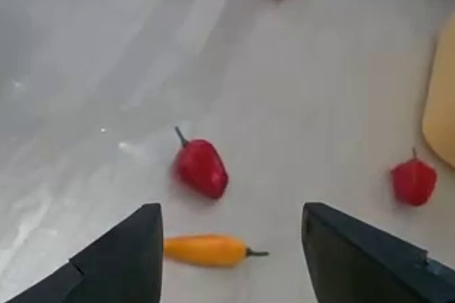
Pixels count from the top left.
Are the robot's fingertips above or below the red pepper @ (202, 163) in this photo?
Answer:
below
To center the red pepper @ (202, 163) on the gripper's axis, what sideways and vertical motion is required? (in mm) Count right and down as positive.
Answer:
[-3, +45]
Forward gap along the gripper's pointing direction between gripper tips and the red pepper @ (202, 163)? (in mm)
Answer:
158
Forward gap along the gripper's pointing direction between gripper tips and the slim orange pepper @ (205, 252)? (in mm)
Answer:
128
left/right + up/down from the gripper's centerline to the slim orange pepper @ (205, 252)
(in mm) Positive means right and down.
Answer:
[-1, +89]
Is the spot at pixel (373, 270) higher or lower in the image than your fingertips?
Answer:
lower
